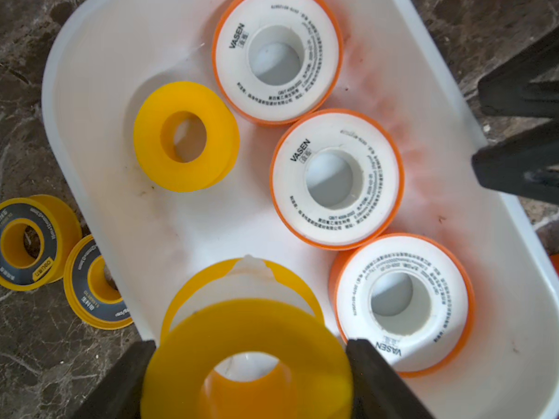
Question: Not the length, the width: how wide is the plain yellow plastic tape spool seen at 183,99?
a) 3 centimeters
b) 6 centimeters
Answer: b)

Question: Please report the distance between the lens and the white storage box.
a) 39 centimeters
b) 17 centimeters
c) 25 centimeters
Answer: b)

